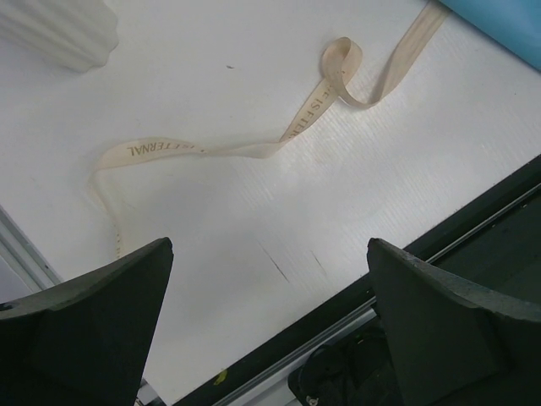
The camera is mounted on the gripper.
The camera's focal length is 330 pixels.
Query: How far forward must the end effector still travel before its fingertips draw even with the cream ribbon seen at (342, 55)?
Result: 258 millimetres
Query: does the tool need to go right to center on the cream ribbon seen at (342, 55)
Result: yes
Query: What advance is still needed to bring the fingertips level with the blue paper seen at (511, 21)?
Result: 265 millimetres
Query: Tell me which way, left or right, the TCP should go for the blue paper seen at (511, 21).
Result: right
